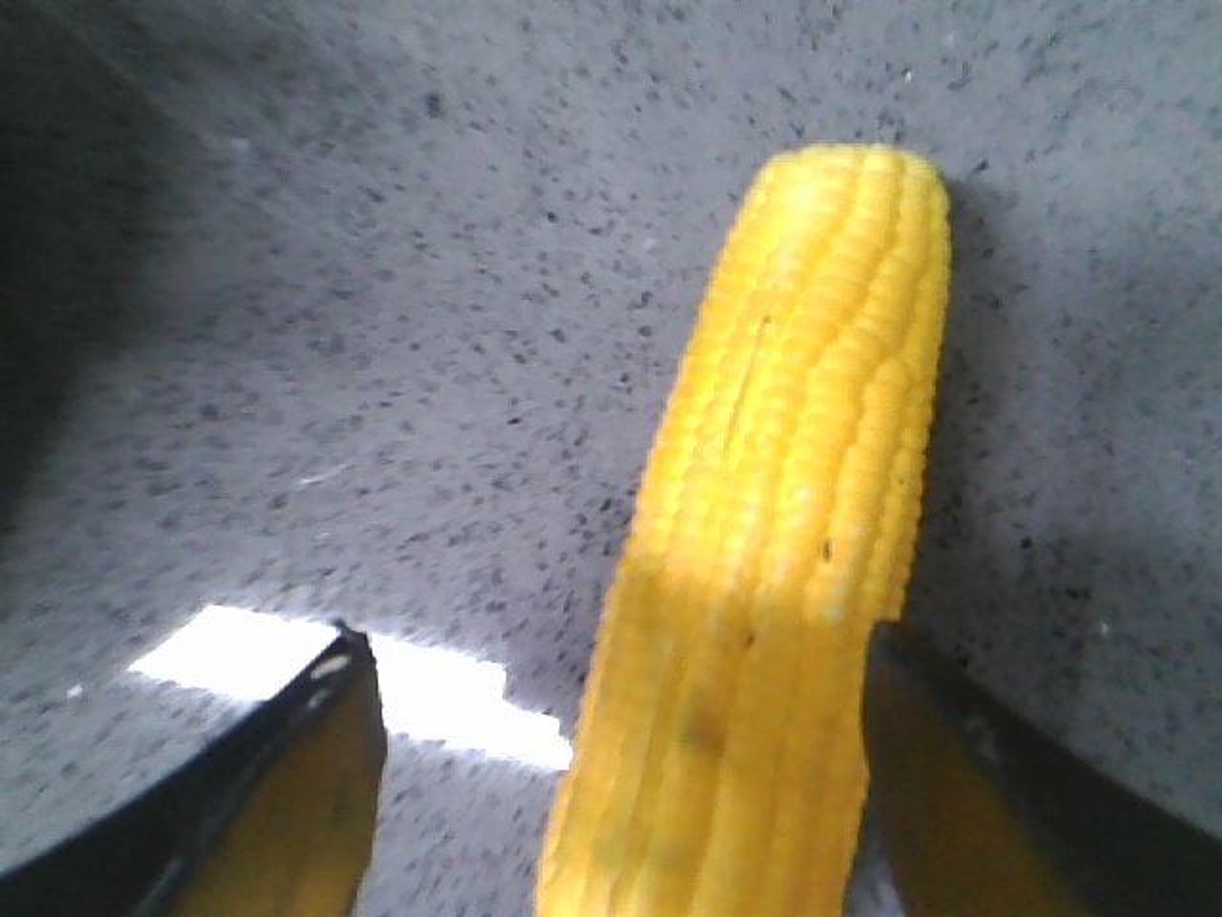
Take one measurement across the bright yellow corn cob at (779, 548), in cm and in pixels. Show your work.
True size ≈ 4.8 cm
Edges: (636, 514), (906, 579)
Apparent size = √((906 − 636)² + (579 − 514)²) = 278 px
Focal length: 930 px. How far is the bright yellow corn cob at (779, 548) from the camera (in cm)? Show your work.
Depth = focal length × true size / apparent size = 930 × 4.8 / 278 = 16.1 cm
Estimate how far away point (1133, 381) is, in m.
0.192
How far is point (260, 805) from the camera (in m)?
0.079
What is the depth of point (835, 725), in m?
0.150
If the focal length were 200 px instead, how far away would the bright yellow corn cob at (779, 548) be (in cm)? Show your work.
Depth = focal length × true size / apparent size = 200 × 4.8 / 278 = 3.5 cm
